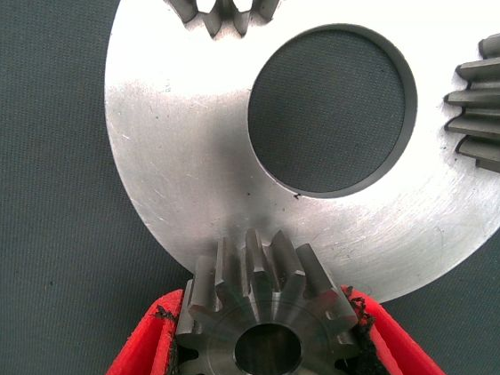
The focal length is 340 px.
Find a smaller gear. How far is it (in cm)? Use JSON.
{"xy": [266, 342], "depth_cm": 8.0}
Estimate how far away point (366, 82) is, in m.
0.105
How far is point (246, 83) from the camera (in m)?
0.100
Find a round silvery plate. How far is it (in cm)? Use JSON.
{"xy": [174, 132], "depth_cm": 10.4}
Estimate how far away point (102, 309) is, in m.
0.132
